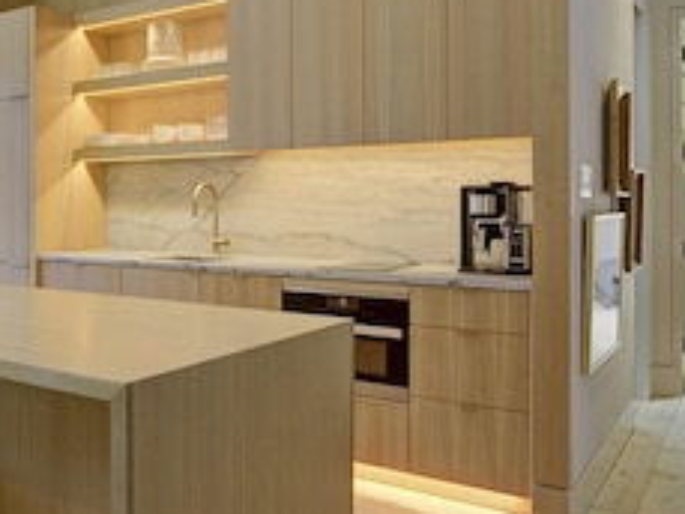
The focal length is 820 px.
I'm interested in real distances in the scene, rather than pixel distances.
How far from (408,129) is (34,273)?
7.13 ft

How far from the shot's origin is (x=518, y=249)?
134 inches

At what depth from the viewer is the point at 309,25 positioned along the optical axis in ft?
11.9

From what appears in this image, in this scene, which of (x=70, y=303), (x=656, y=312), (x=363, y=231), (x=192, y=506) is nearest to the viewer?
(x=192, y=506)

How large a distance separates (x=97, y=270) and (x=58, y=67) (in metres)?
1.19

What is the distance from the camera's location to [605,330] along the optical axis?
3.70 meters

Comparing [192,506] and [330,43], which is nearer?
[192,506]

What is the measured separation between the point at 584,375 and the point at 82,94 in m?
2.90

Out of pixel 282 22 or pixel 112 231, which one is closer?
pixel 282 22

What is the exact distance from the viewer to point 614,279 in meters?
3.91

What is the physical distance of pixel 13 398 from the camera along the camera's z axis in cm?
191

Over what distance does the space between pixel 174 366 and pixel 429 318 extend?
1.90 metres

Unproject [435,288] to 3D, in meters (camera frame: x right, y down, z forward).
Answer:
(0.31, 0.11, 3.26)

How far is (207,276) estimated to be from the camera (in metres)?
3.67

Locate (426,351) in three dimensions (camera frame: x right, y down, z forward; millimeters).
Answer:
(280, 349, 3278)

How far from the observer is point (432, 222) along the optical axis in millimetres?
3801

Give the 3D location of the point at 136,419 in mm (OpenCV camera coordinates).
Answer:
(-350, 272, 1340)

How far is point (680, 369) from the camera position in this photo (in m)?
5.54

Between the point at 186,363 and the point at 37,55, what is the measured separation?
3.23 m

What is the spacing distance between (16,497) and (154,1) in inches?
114

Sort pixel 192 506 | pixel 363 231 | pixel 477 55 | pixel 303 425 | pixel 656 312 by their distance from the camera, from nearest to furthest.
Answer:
1. pixel 192 506
2. pixel 303 425
3. pixel 477 55
4. pixel 363 231
5. pixel 656 312

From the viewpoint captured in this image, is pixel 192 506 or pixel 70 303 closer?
pixel 192 506

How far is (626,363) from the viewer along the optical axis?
468 cm
